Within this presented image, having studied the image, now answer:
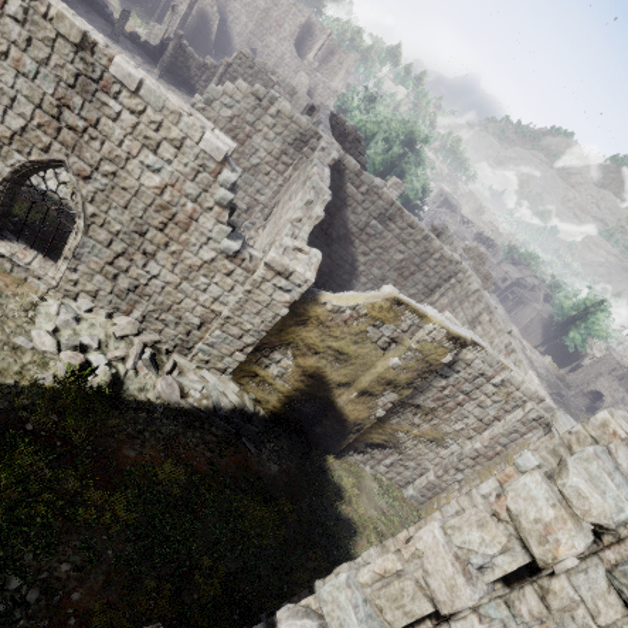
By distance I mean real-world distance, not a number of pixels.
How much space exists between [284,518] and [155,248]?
8044 millimetres

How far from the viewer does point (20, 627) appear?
22.5 feet

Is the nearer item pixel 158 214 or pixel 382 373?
pixel 158 214

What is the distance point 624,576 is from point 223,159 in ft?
34.5

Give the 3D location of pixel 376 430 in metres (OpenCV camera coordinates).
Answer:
(2.17, 4.05, 15.41)

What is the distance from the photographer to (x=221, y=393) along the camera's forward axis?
13783 mm

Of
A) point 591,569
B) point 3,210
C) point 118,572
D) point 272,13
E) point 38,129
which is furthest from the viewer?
point 272,13

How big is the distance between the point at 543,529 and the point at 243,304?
963 centimetres

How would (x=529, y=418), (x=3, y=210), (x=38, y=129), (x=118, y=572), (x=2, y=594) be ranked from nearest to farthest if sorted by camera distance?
1. (x=2, y=594)
2. (x=118, y=572)
3. (x=38, y=129)
4. (x=3, y=210)
5. (x=529, y=418)

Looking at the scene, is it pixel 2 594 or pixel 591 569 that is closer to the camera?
pixel 591 569

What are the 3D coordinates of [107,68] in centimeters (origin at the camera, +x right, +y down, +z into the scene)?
(-436, -513, 1003)

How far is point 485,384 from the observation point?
14282 millimetres

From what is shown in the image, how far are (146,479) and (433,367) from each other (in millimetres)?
8465

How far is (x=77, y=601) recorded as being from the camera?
7.59 meters

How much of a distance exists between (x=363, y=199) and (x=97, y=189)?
12532mm

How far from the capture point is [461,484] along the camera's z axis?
16062 millimetres

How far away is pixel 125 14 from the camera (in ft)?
106

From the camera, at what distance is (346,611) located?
4278mm

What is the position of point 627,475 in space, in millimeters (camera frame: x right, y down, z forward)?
(3518, 1822, 4954)

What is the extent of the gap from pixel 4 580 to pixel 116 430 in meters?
3.97

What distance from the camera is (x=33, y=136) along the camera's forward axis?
423 inches

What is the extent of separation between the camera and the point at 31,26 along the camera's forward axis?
9.63 m

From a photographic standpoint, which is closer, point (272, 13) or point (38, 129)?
point (38, 129)
